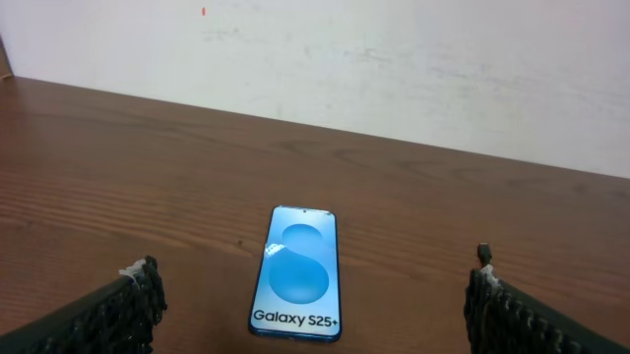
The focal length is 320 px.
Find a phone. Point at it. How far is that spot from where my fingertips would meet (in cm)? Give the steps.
Where the fingertips would meet: pixel (314, 290), depth ≈ 9.5 cm
Phone: pixel (296, 304), depth ≈ 26.8 cm
Ahead = object depth - fingertip depth = 26.8 - 9.5 = 17.3 cm
Right of the fingertips ≈ -1.6 cm
Down from the fingertips ≈ 7.3 cm
Total distance = sqrt(ahead^2 + right^2 + down^2) = sqrt(17.3^2 + (-1.6)^2 + 7.3^2) = 18.8 cm
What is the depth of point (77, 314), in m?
0.067
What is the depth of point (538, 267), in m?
0.369
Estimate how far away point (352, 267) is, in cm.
32.5
